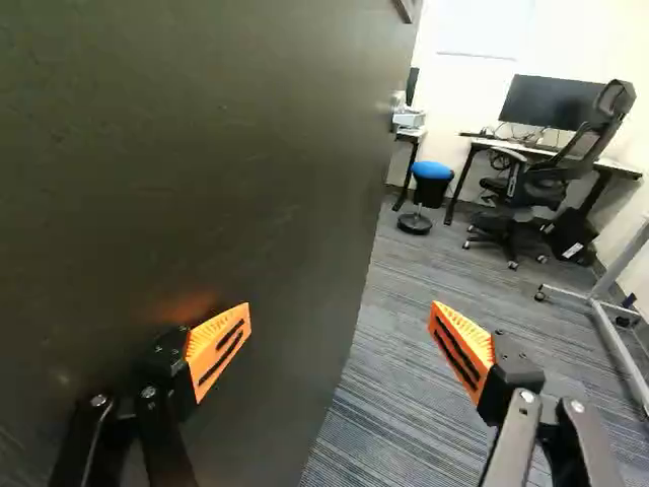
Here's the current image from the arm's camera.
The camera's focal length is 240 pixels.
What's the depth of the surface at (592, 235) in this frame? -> The surface at (592, 235) sits about 2.006 m away.
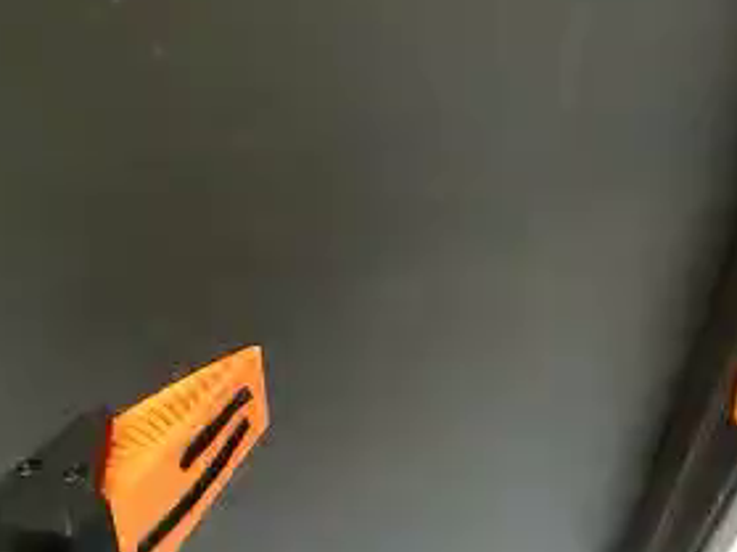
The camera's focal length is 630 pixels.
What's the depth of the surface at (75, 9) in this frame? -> The surface at (75, 9) sits about 0.253 m away.
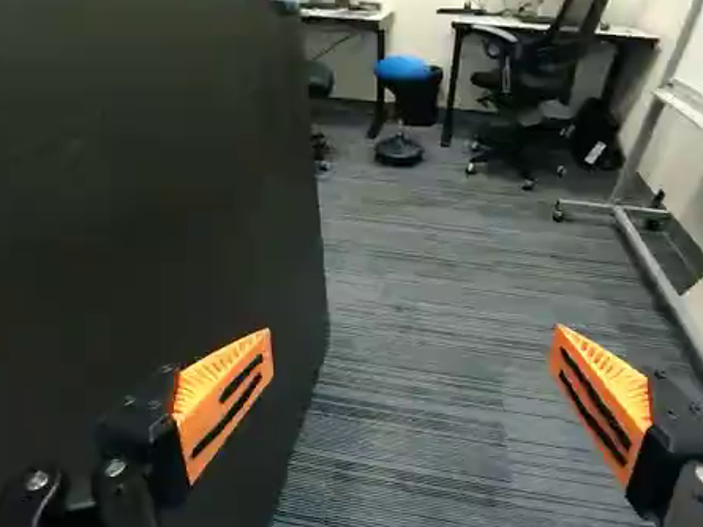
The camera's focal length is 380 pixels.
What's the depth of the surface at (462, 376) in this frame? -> The surface at (462, 376) sits about 1.183 m away.
